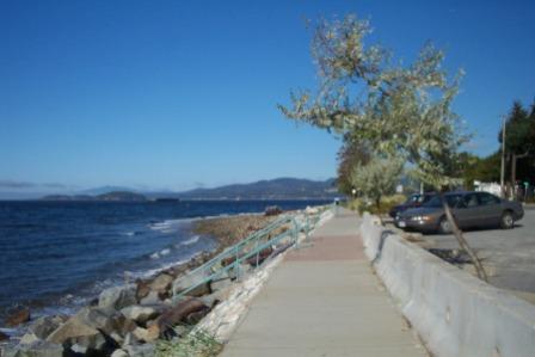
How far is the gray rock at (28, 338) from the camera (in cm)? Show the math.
Opposite edges: (20, 339), (40, 339)
Actual size ≈ 39.9 cm
Size in the image = 40 - 20 = 20 px
Focal length ≈ 670 px
Distance = focal length · actual size / size in the image = 670 · 39.9 / 20 = 1336.7 cm
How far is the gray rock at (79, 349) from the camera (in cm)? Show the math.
Opposite edges: (71, 346), (86, 351)
Actual size ≈ 27.3 cm
Size in the image = √((86 - 71)² + (351 - 346)²) = 16 px
Distance = focal length · actual size / size in the image = 670 · 27.3 / 16 = 1143.2 cm
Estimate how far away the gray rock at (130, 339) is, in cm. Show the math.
Opposite edges: (123, 342), (138, 342)
Actual size ≈ 28.9 cm
Size in the image = 138 - 123 = 15 px
Distance = focal length · actual size / size in the image = 670 · 28.9 / 15 = 1290.9 cm
